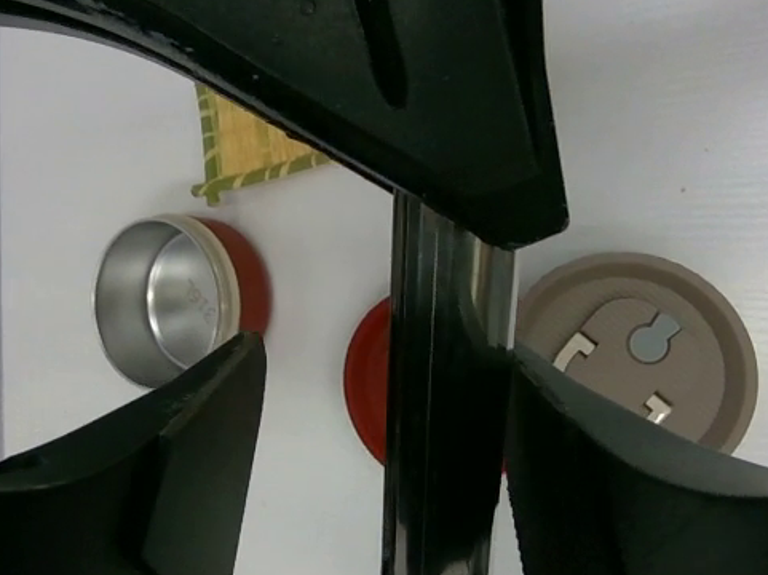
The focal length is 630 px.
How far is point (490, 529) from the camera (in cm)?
12.0
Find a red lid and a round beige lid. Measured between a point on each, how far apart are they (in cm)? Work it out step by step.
Red lid: pixel (366, 371), depth ≈ 37.1 cm
Round beige lid: pixel (628, 323), depth ≈ 29.1 cm
Gap in the image plane ≈ 12.8 cm
Depth gap = 37.1 − 29.1 = 8.0 cm
Straight-line distance = √(gap in the image plane² + depth gap²) = √(12.8² + 8.0²) = 15.1 cm
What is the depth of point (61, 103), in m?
0.512
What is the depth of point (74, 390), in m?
0.509
